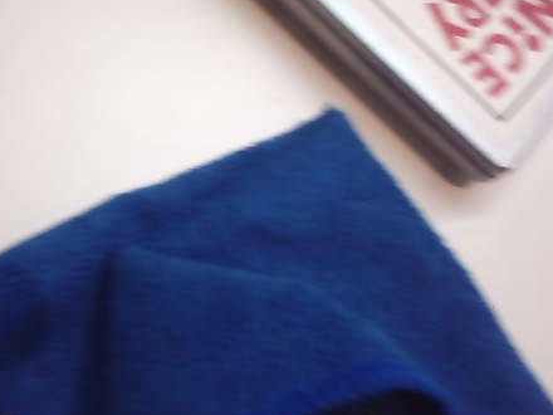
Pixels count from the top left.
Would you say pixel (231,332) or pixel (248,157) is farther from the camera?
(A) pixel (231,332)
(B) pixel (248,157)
B

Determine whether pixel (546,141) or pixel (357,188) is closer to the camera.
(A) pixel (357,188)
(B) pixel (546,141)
A

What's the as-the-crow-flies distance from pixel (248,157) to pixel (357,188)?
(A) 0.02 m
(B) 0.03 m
B

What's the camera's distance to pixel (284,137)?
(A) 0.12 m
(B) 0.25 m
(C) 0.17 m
C

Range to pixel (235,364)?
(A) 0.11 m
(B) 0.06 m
A

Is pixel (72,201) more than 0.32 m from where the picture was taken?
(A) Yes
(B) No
B

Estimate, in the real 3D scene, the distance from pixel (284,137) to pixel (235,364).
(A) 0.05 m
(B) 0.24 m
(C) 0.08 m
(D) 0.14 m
C

